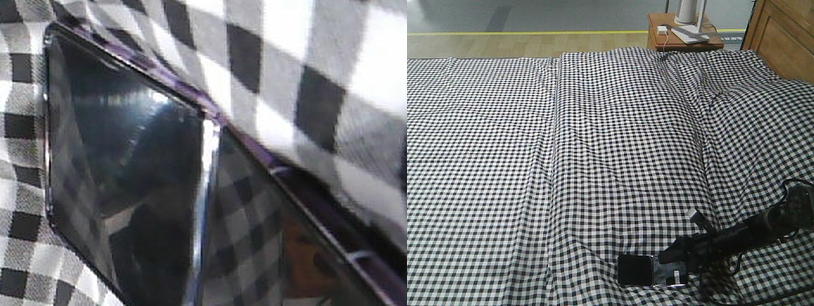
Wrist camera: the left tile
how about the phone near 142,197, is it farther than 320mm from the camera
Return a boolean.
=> false
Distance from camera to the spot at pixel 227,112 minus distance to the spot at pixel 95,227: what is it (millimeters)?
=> -81mm, approximately.
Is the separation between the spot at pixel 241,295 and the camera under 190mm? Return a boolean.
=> true
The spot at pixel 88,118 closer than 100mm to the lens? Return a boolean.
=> false
